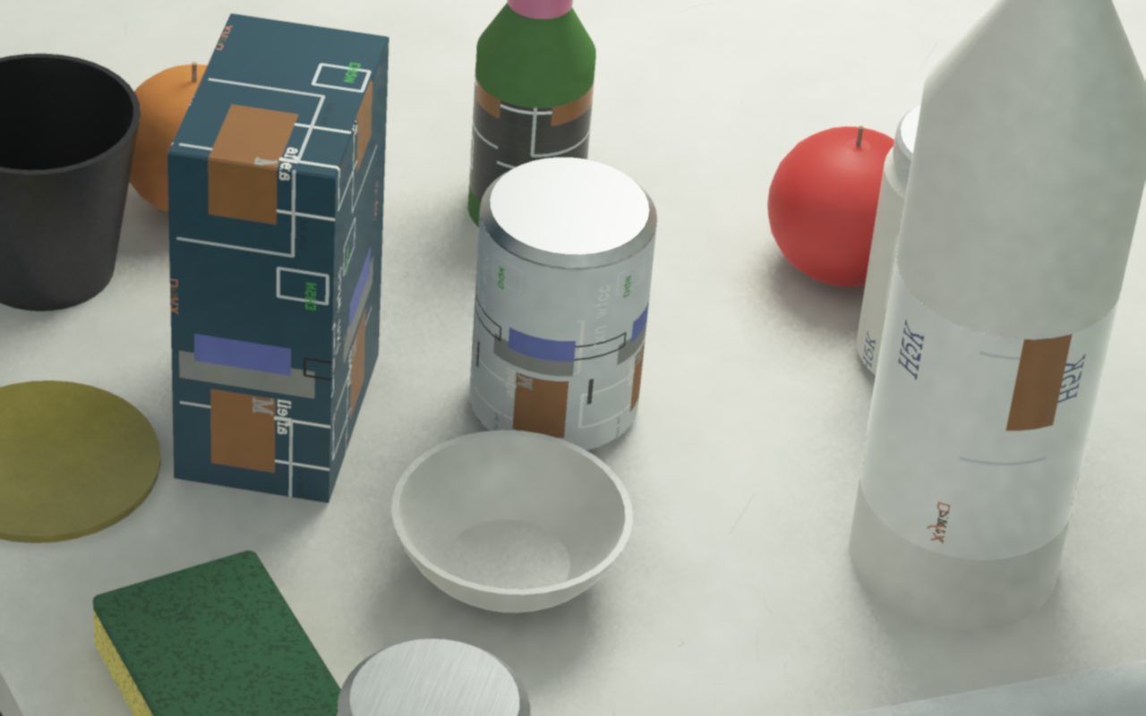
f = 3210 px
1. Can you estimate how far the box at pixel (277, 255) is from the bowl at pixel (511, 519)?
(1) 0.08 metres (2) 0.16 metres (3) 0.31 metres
2
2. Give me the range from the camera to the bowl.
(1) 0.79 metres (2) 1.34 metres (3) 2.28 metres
2
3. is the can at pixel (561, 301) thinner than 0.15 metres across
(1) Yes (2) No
1
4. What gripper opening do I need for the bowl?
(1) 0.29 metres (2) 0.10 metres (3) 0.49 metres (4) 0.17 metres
2
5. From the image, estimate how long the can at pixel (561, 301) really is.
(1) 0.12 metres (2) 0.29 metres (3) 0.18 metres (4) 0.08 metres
1
